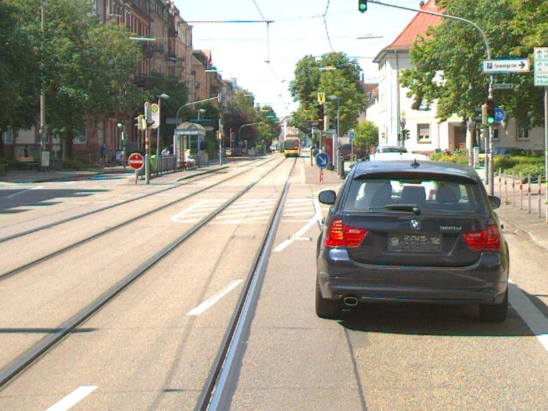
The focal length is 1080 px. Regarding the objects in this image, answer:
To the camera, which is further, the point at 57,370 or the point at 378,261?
the point at 378,261

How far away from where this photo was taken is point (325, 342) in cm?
863

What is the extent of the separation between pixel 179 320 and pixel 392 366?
274 centimetres

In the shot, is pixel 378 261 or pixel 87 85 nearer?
pixel 378 261

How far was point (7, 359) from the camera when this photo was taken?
8080mm

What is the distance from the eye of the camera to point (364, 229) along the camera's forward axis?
901 centimetres

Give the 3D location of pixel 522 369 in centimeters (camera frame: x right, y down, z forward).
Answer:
(177, 112, 761)

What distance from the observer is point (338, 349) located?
8.39m

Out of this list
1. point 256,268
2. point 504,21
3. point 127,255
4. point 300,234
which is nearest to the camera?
point 256,268

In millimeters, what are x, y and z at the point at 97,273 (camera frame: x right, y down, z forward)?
(-2166, 797, 13696)

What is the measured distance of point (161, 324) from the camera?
9628 millimetres

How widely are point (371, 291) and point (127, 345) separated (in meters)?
1.99

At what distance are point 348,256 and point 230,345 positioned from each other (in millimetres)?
1248

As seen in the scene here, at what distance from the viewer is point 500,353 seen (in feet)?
27.4

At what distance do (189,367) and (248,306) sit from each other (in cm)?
319

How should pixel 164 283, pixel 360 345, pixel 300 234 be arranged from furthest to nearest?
pixel 300 234 → pixel 164 283 → pixel 360 345

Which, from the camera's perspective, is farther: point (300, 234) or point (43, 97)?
point (43, 97)

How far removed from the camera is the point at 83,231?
821 inches

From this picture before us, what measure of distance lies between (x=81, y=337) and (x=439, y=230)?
3038mm

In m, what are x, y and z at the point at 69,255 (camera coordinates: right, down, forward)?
(-2.94, 0.69, 16.13)

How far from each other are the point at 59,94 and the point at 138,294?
6076cm

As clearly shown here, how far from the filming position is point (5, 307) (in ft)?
35.6

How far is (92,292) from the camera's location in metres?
12.0
